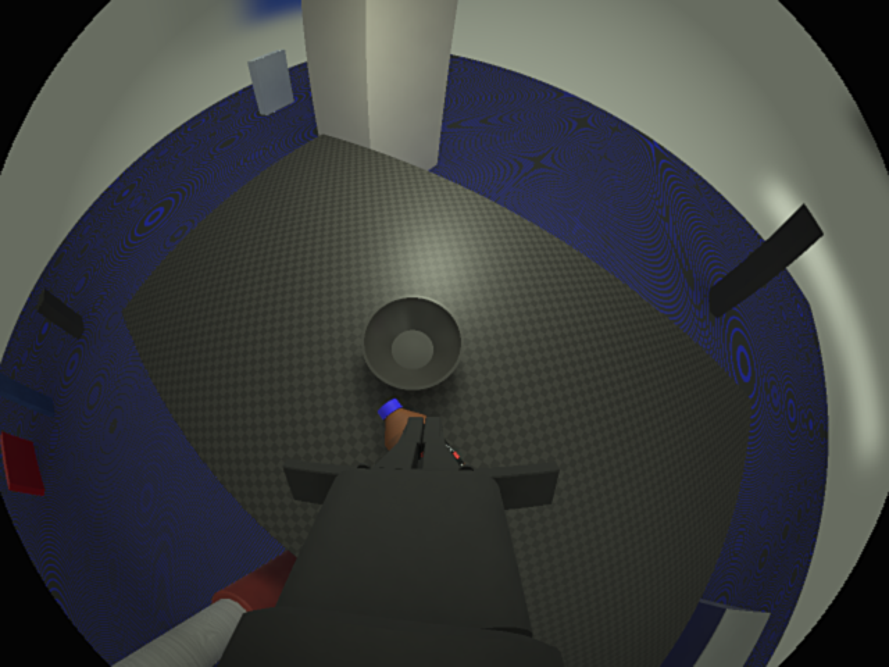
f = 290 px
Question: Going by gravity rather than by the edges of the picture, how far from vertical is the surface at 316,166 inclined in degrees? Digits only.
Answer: 90

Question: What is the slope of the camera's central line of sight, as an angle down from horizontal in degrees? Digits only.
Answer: 65

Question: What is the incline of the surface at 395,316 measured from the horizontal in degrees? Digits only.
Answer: 45

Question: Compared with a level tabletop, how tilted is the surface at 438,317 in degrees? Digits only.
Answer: 48

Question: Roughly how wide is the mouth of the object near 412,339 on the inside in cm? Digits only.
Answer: 13.5

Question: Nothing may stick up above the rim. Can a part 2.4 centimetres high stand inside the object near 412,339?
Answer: Yes.

